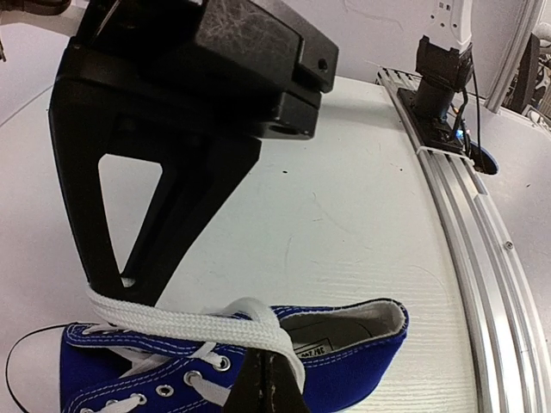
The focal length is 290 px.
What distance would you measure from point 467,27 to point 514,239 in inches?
11.15

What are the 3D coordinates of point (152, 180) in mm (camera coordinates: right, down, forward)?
(-125, -23, 301)

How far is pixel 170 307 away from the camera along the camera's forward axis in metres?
0.204

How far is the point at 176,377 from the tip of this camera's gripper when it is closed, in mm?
72

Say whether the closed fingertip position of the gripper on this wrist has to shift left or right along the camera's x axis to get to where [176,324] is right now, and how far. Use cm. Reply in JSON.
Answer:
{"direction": "left", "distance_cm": 2.7}

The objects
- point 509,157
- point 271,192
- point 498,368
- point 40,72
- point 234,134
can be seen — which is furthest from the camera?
point 40,72

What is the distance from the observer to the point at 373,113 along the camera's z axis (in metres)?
0.458

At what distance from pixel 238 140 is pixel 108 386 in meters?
0.147

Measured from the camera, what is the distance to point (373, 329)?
14.3cm

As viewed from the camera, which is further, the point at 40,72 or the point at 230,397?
the point at 40,72

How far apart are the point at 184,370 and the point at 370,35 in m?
0.645

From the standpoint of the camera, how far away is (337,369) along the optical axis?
0.130 m

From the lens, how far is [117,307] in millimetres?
78

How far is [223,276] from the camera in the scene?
0.228 meters

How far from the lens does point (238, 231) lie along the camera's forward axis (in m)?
0.262

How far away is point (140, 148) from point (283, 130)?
0.128 feet

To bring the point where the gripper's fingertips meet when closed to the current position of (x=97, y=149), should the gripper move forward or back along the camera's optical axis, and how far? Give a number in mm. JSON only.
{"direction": "back", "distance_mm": 31}

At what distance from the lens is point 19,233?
230 mm

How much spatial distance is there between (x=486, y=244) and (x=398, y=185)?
0.419 feet

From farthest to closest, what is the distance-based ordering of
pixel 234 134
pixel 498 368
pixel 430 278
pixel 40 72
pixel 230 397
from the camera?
pixel 40 72 > pixel 430 278 > pixel 498 368 > pixel 234 134 > pixel 230 397

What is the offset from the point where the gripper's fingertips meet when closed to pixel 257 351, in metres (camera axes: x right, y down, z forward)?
(-0.003, -0.006, -0.012)

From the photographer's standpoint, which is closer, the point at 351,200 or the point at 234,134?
the point at 234,134

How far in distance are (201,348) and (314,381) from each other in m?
0.060

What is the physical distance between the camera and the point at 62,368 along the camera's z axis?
0.121m

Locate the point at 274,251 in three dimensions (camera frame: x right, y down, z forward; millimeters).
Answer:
(5, 44, 250)

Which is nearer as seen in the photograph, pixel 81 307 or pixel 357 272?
pixel 81 307

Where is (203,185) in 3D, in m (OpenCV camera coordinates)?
(-0.020, -0.005, 0.090)
